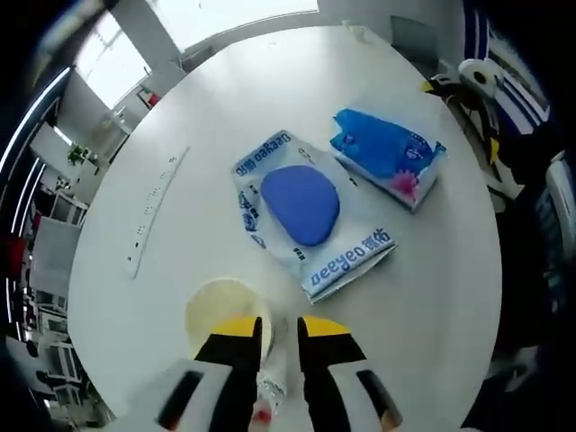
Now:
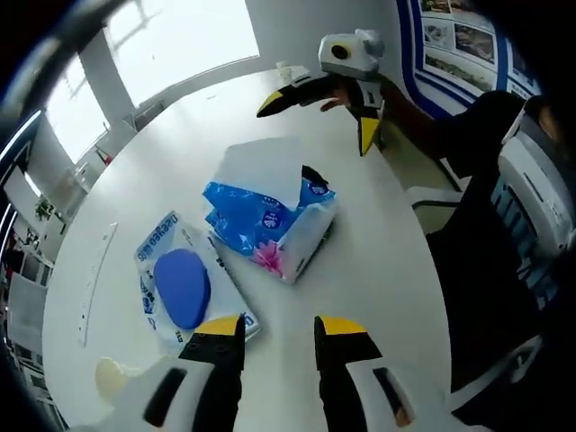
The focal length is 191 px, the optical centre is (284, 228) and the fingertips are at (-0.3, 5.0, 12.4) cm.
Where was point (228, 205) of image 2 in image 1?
[364, 132]
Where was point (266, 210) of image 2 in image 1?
[409, 144]
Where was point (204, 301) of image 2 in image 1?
[334, 218]
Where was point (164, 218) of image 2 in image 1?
[272, 136]
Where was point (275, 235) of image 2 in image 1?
[416, 166]
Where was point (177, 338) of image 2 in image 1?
[298, 256]
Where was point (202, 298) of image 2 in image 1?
[332, 214]
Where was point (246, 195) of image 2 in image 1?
[388, 127]
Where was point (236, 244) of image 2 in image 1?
[372, 167]
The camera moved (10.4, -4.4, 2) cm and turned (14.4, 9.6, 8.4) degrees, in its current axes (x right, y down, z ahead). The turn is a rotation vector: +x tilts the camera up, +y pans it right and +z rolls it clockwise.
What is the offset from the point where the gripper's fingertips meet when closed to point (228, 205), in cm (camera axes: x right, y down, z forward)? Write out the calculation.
Same point in image 1: (364, 132)
Lens distortion: too large to triangulate
Estimated depth: about 19.3 cm
Right of the camera: about -5.8 cm
Down from the camera: about -2.4 cm
From the fingertips = (right, down, depth) - fingertips = (-5.8, -2.4, 19.3) - (-0.3, 5.0, 12.4) = (-5.5, -7.4, 6.9) cm
Between the fingers? no
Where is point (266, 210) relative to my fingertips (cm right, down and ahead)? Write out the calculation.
Same point in image 1: (409, 144)
Lens distortion: too large to triangulate
Estimated depth: about 16.4 cm
Right of the camera = (x - centre x) * depth / focal length = (266 - 284) * 16.4 / 191 = -1.5 cm
Down from the camera = (y - centre y) * depth / focal length = (210 - 228) * 16.4 / 191 = -1.5 cm
From the fingertips = (right, down, depth) - fingertips = (-1.5, -1.5, 16.4) - (-0.3, 5.0, 12.4) = (-1.2, -6.5, 4.0) cm
Between the fingers? no
